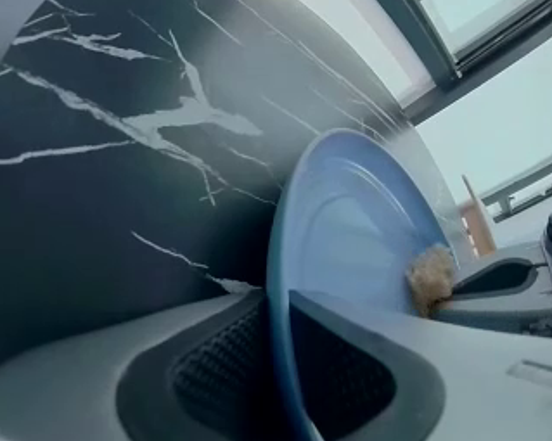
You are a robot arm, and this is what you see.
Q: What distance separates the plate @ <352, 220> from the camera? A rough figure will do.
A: About 18 centimetres.
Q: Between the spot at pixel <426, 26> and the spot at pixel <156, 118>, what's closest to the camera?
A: The spot at pixel <156, 118>.
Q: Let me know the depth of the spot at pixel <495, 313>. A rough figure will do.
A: About 16 centimetres.
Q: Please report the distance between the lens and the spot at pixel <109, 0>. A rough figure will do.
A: About 11 centimetres.
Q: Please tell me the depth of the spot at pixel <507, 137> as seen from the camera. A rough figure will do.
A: About 116 centimetres.
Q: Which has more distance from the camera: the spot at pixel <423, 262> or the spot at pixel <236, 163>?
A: The spot at pixel <423, 262>.
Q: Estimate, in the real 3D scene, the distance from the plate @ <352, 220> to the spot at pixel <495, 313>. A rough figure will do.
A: About 13 centimetres.
